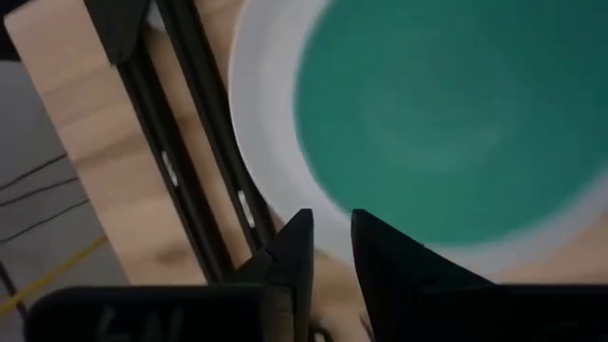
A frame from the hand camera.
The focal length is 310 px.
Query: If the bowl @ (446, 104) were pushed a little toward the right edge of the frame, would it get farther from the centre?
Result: yes
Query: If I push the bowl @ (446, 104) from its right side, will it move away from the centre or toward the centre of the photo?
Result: toward the centre
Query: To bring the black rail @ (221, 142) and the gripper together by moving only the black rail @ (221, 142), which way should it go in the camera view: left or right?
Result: right
